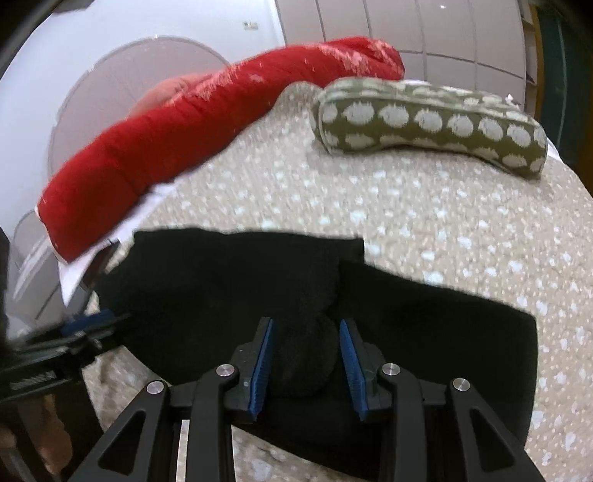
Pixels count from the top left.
Please report the distance between the lens and the point at (449, 159).
a: 29 centimetres b: 63 centimetres
-> a: 29 centimetres
So how far away from us is the point at (388, 250) in this picture?
a: 77 centimetres b: 153 centimetres c: 19 centimetres d: 39 centimetres
-> c: 19 centimetres
Compute the depth of the point at (302, 291) in camera coordinates.
a: 15 centimetres b: 34 centimetres
-> a: 15 centimetres
Which is the closer of the two, the point at (419, 129) or the point at (205, 184)?
a: the point at (419, 129) b: the point at (205, 184)
-> a: the point at (419, 129)
The point at (205, 184) is how far from the point at (354, 458)?
a: 27 centimetres b: 40 centimetres
-> b: 40 centimetres
How far away does the point at (354, 458) sit from the point where this was shot?
a: 4 centimetres b: 8 centimetres c: 13 centimetres d: 22 centimetres
-> b: 8 centimetres
